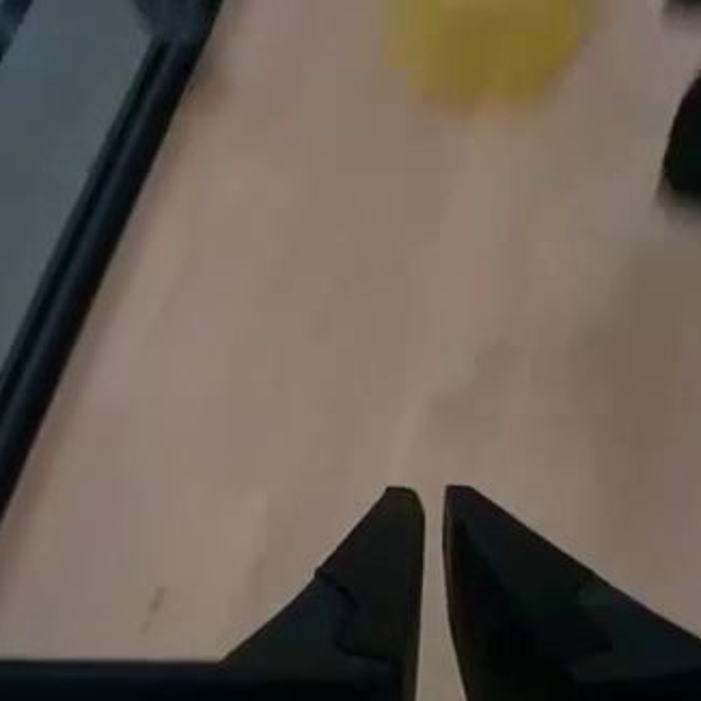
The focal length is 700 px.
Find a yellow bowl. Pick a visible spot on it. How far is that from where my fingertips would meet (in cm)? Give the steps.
Where the fingertips would meet: pixel (440, 516), depth: about 11.0 cm
Yellow bowl: pixel (484, 50), depth: about 39.0 cm
Ahead = object depth - fingertip depth = 39.0 - 11.0 = 28.0 cm
Right of the fingertips: about 5.1 cm
Down from the fingertips: about -21.2 cm
Straight-line distance = sqrt(ahead^2 + right^2 + down^2) = sqrt(28.0^2 + 5.1^2 + (-21.2)^2) = 35.5 cm
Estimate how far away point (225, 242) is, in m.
0.371
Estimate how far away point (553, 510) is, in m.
0.296
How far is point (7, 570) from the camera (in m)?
0.324
